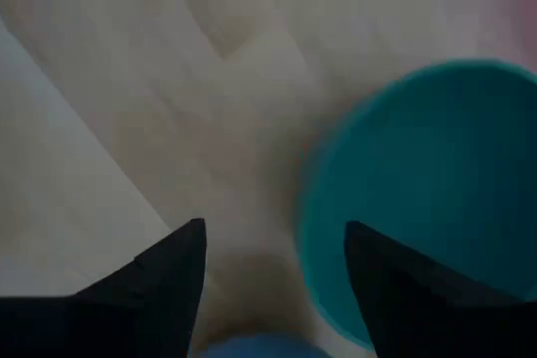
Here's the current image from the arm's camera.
Give the lateral move that would center the gripper on the teal bowl near (x=429, y=179).
[A] right 113 mm
[B] left 113 mm
[A]
What's the forward offset of the teal bowl near (x=429, y=179) from the fingertips along the tool axis?
[A] 61 mm
[B] 177 mm
[C] 104 mm
[C]
